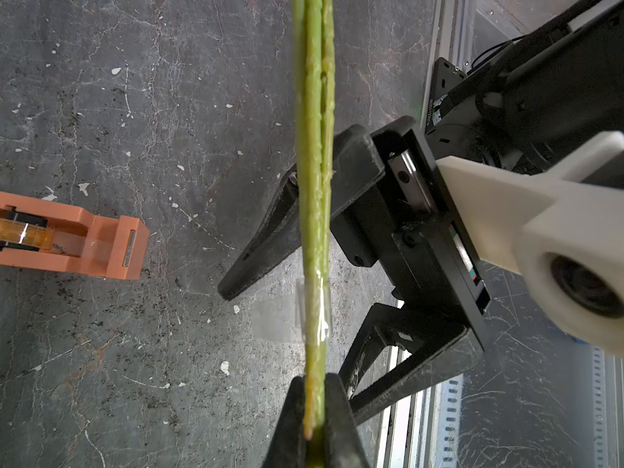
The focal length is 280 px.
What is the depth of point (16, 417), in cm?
20.9
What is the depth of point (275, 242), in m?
0.104
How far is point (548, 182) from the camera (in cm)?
8.2
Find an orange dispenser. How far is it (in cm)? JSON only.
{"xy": [69, 247], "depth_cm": 19.8}
